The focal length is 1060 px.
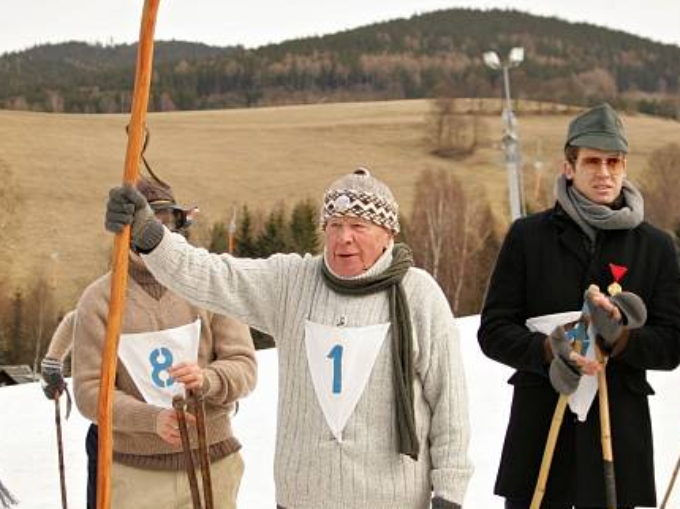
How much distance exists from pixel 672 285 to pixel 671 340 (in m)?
0.21

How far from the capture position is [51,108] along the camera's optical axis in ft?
254

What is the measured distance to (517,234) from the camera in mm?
3495

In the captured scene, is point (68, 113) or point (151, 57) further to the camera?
point (68, 113)

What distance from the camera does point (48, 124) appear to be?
61.8 metres

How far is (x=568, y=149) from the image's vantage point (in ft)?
11.3

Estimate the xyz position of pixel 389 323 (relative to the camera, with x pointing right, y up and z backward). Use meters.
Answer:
(0.14, -0.20, -3.07)

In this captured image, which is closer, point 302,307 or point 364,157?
point 302,307

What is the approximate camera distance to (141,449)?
3639 mm

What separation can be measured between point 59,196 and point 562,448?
47107 mm

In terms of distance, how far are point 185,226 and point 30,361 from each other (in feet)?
111

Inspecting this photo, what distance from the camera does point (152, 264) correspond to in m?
3.06

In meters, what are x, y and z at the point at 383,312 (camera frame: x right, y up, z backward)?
(0.13, -0.17, -3.08)

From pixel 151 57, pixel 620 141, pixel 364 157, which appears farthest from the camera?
pixel 364 157

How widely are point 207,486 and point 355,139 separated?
208 ft

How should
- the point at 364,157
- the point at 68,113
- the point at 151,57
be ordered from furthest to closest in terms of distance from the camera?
the point at 68,113, the point at 364,157, the point at 151,57

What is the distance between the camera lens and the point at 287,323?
10.4 ft

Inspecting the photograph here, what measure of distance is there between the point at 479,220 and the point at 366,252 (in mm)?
42261

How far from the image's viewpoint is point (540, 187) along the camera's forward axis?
5119cm

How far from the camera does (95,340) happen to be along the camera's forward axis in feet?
11.9

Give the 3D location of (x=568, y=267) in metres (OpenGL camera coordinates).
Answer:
(0.75, -0.04, -3.43)

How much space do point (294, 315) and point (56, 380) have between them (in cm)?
242

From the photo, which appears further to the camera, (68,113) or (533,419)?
(68,113)
